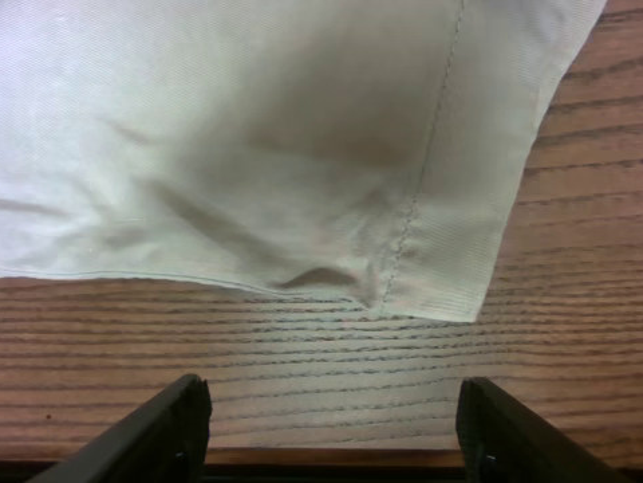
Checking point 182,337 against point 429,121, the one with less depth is point 429,121.
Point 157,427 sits 2.8 inches from the camera.
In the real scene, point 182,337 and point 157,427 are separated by 3.9 inches, point to point.
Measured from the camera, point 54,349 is 6.8 inches away.
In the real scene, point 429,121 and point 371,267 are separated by 1.8 inches, point to point.
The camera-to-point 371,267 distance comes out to 5.0 inches.
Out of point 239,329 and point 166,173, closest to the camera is point 166,173.
